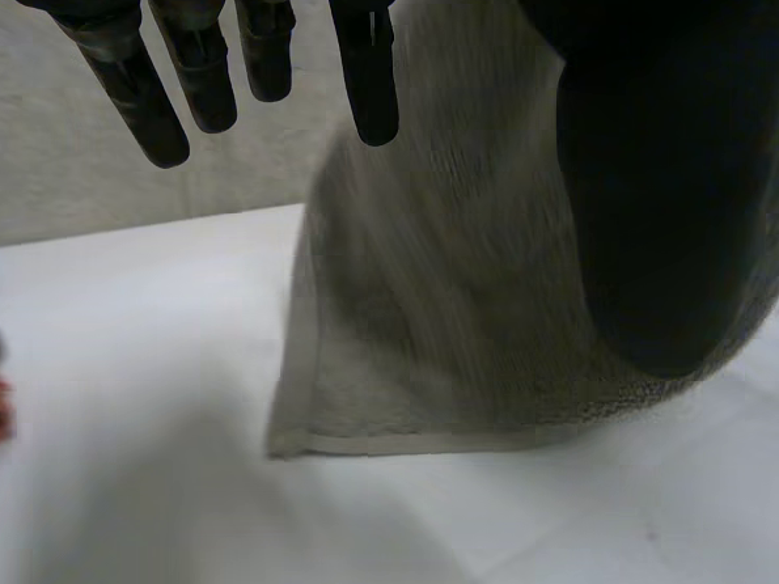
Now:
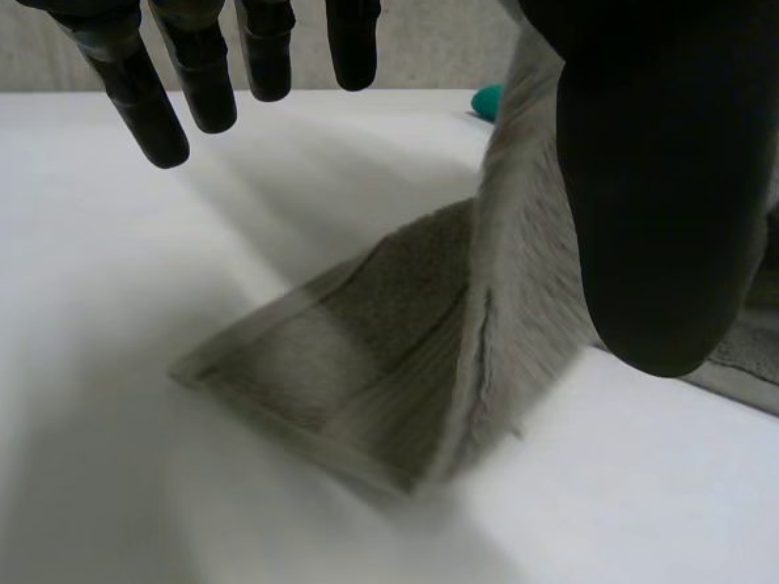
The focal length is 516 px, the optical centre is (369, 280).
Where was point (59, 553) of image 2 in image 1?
out of view
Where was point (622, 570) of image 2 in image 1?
out of view
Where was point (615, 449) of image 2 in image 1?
out of view
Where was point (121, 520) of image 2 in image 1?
out of view
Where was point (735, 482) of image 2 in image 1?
out of view
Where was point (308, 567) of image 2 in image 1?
out of view
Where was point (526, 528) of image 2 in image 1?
out of view
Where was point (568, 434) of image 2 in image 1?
out of view
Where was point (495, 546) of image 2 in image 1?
out of view
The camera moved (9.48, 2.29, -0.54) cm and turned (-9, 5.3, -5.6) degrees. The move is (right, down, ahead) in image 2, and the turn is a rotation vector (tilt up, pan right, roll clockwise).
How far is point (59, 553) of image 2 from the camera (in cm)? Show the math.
Match in image 1: out of view, so can't triangulate
Depth by eye ≈ 13.1 cm
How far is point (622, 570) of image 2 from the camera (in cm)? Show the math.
Match in image 1: out of view, so can't triangulate
Depth by eye ≈ 14.3 cm
